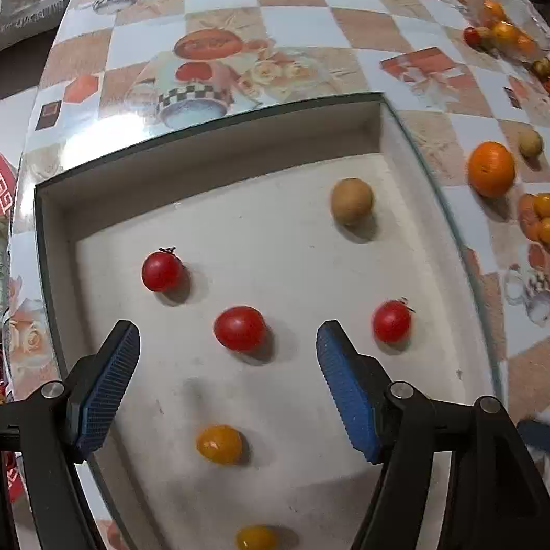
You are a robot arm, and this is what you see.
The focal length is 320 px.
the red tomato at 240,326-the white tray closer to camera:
The red tomato
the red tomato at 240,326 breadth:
2.4 centimeters
